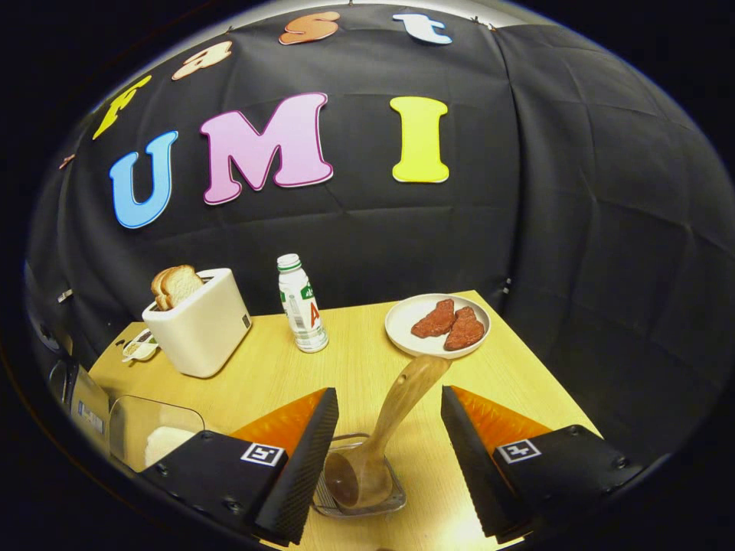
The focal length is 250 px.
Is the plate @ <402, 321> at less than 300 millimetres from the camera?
Nope

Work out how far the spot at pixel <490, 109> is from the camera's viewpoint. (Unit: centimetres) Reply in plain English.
From the viewpoint of this photo, the spot at pixel <490, 109> is 54.4 centimetres away.

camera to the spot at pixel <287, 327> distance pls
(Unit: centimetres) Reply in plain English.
The depth of the spot at pixel <287, 327> is 53.8 centimetres.

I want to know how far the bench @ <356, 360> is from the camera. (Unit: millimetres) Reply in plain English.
The estimated depth of the bench @ <356, 360> from the camera is 411 millimetres.

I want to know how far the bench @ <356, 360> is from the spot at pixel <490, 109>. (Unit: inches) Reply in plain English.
A string stretched from the bench @ <356, 360> to the spot at pixel <490, 109> would measure 35.5 inches.

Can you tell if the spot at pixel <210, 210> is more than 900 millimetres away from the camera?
Nope

